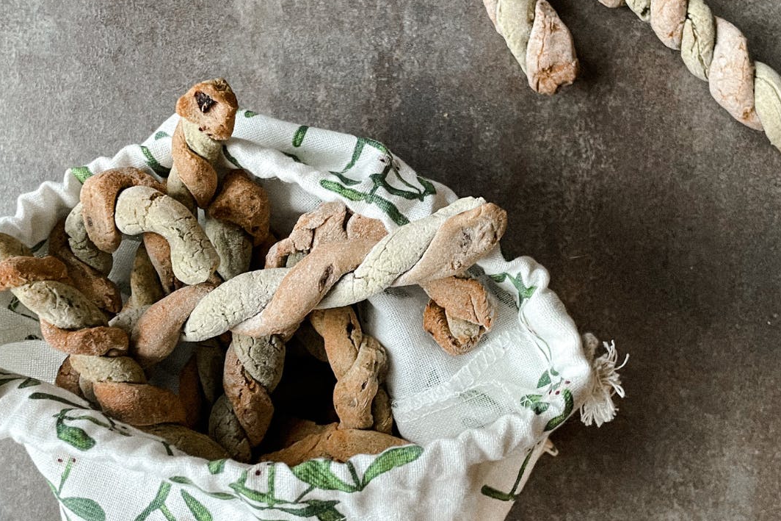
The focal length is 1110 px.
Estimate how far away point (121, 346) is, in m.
0.37
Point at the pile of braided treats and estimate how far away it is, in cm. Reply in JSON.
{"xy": [216, 300], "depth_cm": 36.8}
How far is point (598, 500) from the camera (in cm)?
47.3
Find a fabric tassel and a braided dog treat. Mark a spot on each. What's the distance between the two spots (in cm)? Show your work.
Fabric tassel: at (602, 383), depth ≈ 38.1 cm
Braided dog treat: at (51, 310), depth ≈ 35.6 cm
Gap in the image plane ≈ 18.3 cm
Depth gap = 38.1 - 35.6 = 2.5 cm
Distance = √(gap in the image plane² + depth gap²) = √(18.3² + 2.5²) = 18.5 cm
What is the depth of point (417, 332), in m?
0.39
